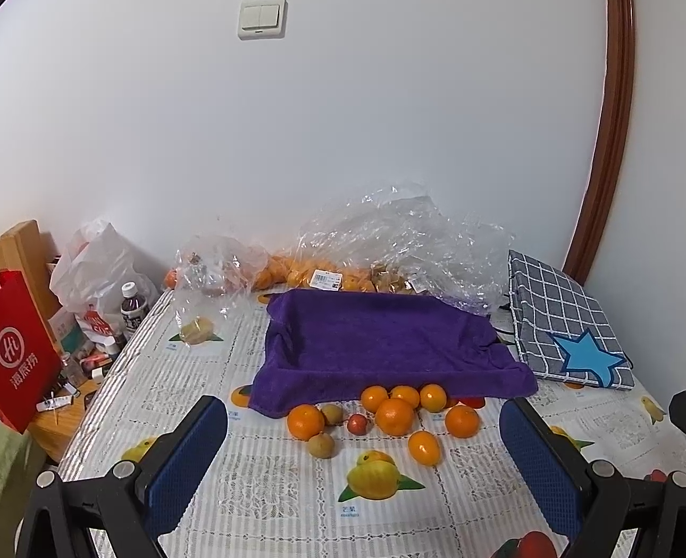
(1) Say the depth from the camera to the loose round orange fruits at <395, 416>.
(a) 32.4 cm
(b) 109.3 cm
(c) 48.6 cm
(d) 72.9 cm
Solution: (a)
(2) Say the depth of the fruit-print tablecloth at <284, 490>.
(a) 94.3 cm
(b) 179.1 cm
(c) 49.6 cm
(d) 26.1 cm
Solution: (d)
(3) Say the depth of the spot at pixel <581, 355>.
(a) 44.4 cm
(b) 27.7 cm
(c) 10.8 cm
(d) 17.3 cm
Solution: (a)
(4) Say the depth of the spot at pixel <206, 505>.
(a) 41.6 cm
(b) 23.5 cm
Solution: (b)
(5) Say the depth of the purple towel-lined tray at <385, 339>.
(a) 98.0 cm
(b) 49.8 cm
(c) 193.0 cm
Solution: (b)
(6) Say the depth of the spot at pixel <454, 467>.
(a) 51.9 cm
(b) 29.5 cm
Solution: (b)
